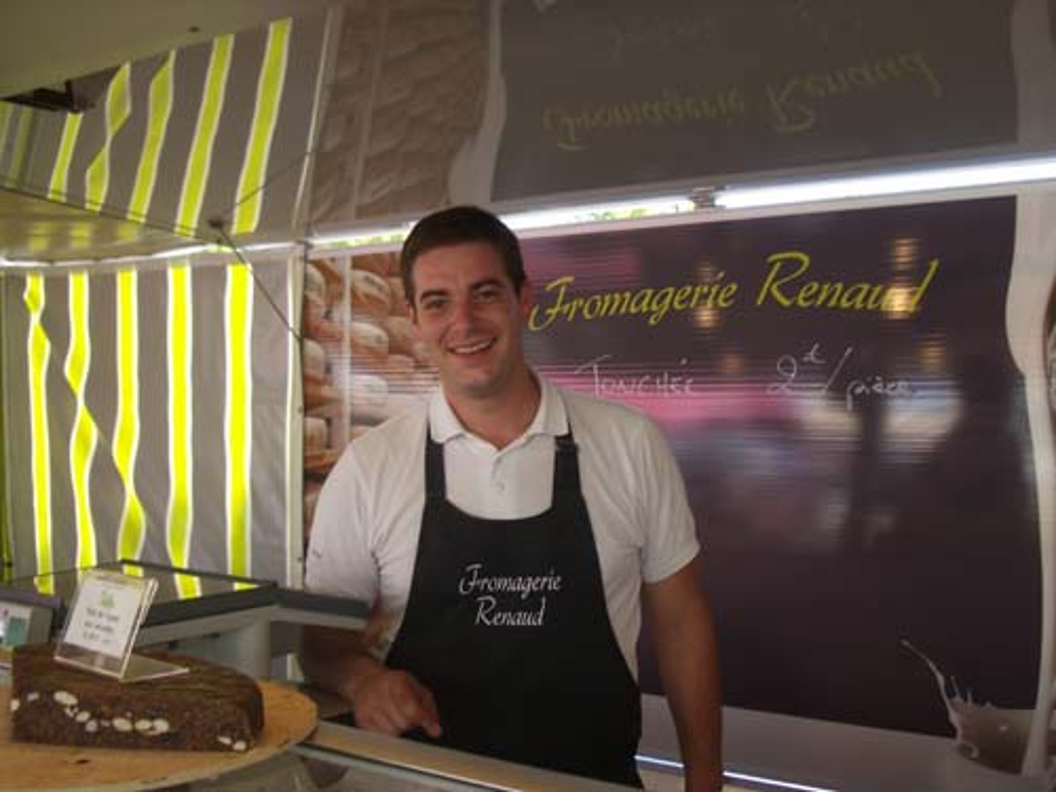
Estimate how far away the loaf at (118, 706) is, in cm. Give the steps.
Edge pixels: (10, 692), (263, 711)
True size ≈ 26.7 cm
Apparent size = √((263 - 10)² + (711 - 692)²) = 254 px
Focal length ≈ 1250 px
Distance = focal length × true size / apparent size = 1250 × 26.7 / 254 = 131.4 cm
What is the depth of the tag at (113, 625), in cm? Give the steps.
Edge pixels: (80, 575), (187, 671)
True size ≈ 15.5 cm
Apparent size = √((187 - 80)² + (671 - 575)²) = 144 px
Distance = focal length × true size / apparent size = 1250 × 15.5 / 144 = 134.5 cm
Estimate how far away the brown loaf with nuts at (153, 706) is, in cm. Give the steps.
Edge pixels: (10, 690), (264, 707)
True size ≈ 26.8 cm
Apparent size = √((264 - 10)² + (707 - 690)²) = 255 px
Distance = focal length × true size / apparent size = 1250 × 26.8 / 255 = 131.4 cm
